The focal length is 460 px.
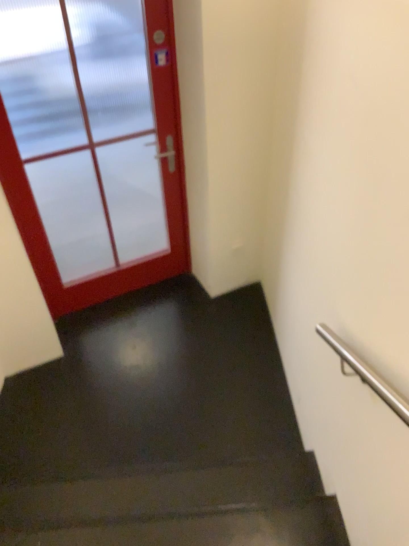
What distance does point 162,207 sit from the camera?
359cm

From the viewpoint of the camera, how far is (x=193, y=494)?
1.96 m

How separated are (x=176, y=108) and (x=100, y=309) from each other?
1405 millimetres

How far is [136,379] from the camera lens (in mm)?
2715

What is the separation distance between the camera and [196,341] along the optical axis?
2.92 metres

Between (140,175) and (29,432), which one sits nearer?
(29,432)

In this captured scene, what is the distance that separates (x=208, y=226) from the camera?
276 cm

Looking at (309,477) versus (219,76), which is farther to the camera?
(219,76)

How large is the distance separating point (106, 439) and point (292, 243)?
1399mm

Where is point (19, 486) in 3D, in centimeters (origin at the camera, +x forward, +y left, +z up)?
(214, 86, -100)

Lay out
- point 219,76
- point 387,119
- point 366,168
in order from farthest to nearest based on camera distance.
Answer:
point 219,76, point 366,168, point 387,119

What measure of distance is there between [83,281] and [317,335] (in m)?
1.74

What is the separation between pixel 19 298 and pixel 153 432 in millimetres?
1014

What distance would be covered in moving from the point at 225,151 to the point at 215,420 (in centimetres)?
146

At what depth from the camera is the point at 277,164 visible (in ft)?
7.79

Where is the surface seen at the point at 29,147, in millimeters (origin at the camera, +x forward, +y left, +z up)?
(2363, 901, 637)

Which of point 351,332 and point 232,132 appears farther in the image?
point 232,132

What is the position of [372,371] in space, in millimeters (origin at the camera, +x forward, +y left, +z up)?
(1258, -458, -272)

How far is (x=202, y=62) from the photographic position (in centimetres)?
214

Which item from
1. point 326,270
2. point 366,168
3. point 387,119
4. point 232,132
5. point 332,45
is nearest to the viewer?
point 387,119

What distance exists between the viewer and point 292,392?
8.20 feet

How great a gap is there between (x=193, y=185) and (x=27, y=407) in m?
1.59

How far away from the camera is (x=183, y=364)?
2.79m
